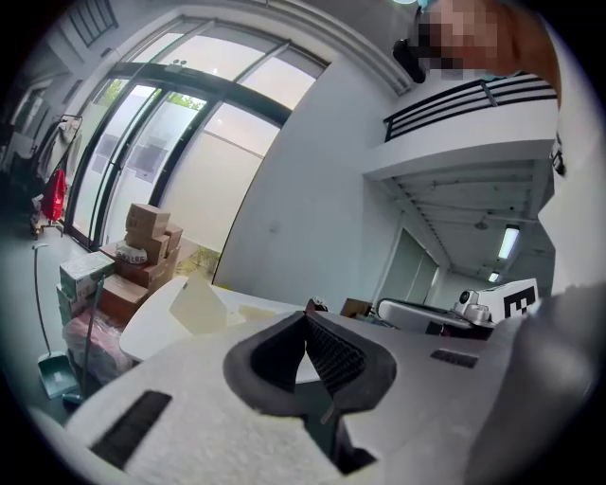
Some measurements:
the point at [266, 222] distance from lens: 1.35 m
distance from camera to the point at [397, 242]: 2.20 m
the point at [399, 231] depth value: 2.20 m
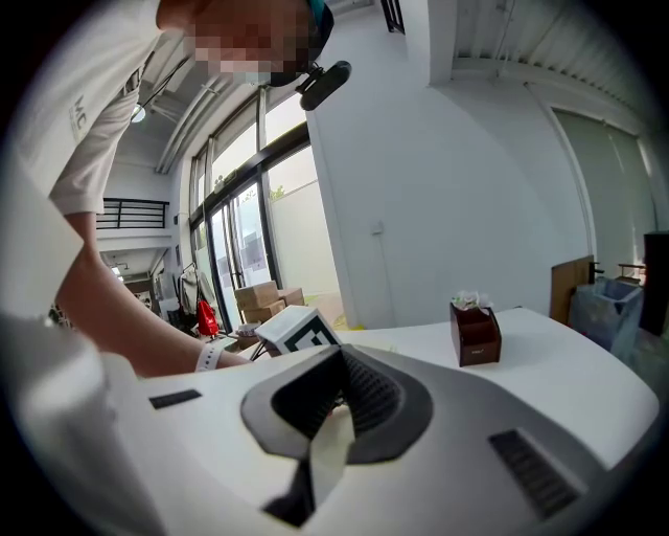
the point at [474, 192] distance from lens: 0.81 m
distance from camera to the point at [290, 271]: 1.84 m
the point at [224, 170] depth value: 2.32 m
